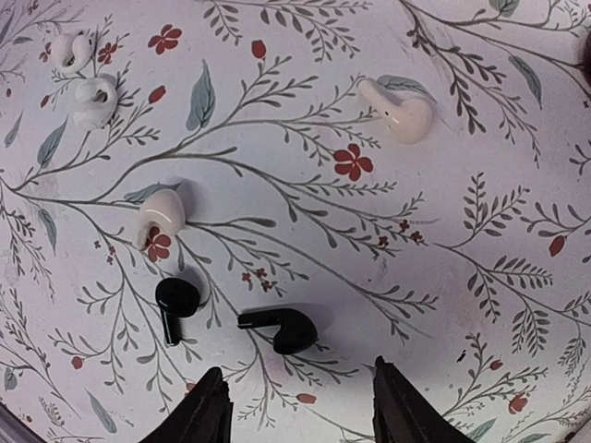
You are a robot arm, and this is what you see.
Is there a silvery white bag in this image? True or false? false
Locate the table with one point. (x=480, y=232)
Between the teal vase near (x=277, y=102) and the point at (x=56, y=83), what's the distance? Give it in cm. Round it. no teal vase in view
